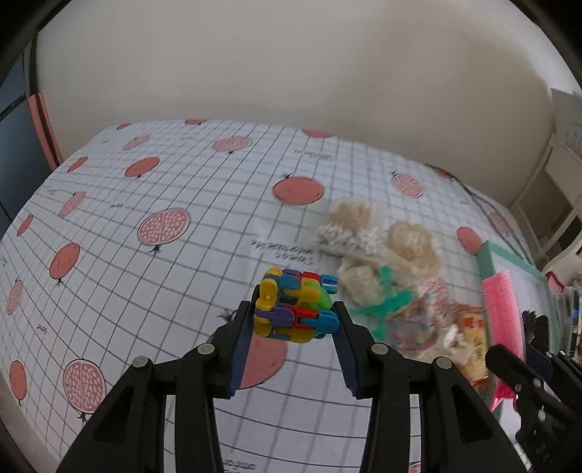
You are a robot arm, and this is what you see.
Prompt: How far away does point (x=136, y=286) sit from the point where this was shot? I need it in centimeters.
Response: 19.2 cm

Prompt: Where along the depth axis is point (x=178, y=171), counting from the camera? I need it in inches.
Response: 12.3 in

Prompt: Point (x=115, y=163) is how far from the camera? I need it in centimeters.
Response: 33.2 cm

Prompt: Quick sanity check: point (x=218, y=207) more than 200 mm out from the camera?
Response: Yep

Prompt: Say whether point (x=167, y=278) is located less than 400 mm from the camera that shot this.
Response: Yep

